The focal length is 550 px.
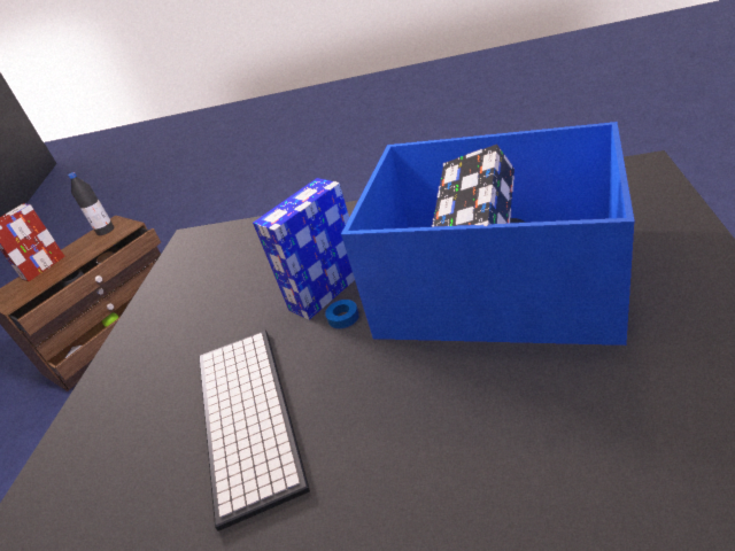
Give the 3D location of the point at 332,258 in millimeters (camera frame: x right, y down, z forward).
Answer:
(-66, -31, 1047)

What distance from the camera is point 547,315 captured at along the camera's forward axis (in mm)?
829

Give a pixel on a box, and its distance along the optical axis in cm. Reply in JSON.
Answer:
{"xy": [476, 189], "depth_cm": 81.7}

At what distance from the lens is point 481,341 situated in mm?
898

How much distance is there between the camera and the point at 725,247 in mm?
944

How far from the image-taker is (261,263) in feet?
4.081

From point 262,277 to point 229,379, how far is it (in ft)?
1.021

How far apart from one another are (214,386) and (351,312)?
26.8 cm

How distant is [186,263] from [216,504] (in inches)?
27.57

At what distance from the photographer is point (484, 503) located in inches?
26.83

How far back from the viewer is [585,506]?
25.60 inches

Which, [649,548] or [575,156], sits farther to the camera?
[575,156]

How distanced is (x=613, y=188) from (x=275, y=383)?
636mm

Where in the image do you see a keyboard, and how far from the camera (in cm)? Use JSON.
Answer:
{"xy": [248, 432], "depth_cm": 84.0}

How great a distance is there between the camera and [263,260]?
125.3cm

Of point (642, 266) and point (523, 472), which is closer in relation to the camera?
point (523, 472)

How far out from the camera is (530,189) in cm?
102.9

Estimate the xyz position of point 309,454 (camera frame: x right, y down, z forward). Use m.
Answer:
(-0.084, 0.258, 0.800)

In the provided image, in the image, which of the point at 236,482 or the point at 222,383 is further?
the point at 222,383
